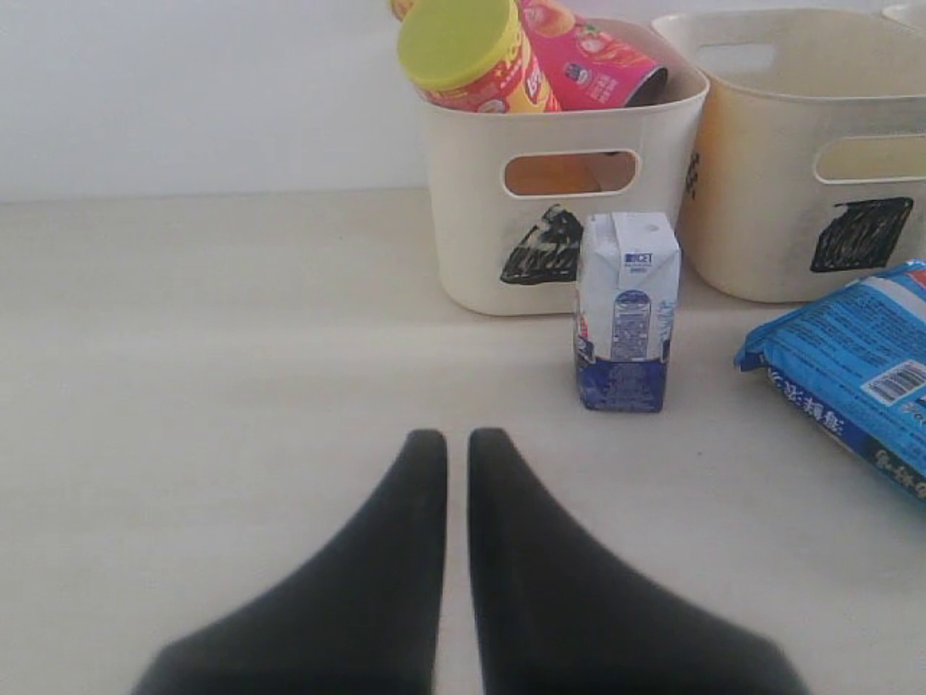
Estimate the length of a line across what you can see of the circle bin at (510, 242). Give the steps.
Real size ≈ 17.9 cm
Opposite edges: (435, 236), (700, 109)
Apparent size = sqrt((700 - 435)^2 + (236 - 109)^2) = 294 px
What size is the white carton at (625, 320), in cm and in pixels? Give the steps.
Real size ≈ 10.9 cm
Opposite edges: (619, 411), (633, 213)
Apparent size = sqrt((633 - 619)^2 + (411 - 213)^2) = 198 px
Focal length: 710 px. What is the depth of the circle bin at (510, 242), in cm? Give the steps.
Distance from the camera = focal length * real size / apparent size = 710 * 17.9 / 294 = 43.2 cm
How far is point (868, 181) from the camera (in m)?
0.423
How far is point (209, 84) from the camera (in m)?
0.634
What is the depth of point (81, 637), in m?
0.299
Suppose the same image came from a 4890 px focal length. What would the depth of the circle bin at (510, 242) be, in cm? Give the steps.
Distance from the camera = focal length * real size / apparent size = 4890 * 17.9 / 294 = 297.7 cm
